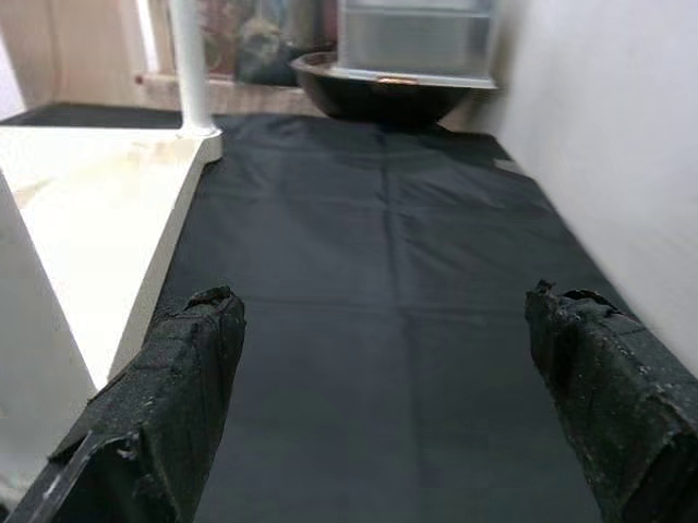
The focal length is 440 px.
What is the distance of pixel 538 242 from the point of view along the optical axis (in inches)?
17.56

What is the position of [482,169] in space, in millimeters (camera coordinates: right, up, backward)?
(181, 119, -614)

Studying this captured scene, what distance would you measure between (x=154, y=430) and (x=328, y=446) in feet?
0.633

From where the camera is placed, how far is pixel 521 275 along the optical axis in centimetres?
39.4

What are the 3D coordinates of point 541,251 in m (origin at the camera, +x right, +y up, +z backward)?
(0.185, 0.004, -0.432)

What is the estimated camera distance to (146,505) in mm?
64

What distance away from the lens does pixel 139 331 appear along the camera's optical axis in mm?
302

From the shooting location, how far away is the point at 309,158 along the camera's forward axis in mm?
606

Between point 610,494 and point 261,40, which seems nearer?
point 610,494

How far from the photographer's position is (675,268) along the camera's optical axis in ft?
1.075

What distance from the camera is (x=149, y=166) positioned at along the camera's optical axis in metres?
0.535

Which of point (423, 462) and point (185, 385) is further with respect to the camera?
point (423, 462)

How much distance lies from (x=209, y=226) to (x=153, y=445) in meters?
0.384

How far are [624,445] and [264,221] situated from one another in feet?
1.302

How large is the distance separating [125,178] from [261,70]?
537 millimetres

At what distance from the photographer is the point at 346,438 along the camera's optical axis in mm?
243

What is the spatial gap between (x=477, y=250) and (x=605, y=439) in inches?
14.18

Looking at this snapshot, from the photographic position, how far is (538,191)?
56.3cm

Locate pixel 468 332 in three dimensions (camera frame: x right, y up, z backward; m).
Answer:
(0.085, -0.057, -0.324)

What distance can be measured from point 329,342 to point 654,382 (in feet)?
0.822

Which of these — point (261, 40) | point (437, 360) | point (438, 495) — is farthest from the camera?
point (261, 40)

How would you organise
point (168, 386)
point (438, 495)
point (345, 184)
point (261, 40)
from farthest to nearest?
point (261, 40) > point (345, 184) > point (438, 495) > point (168, 386)
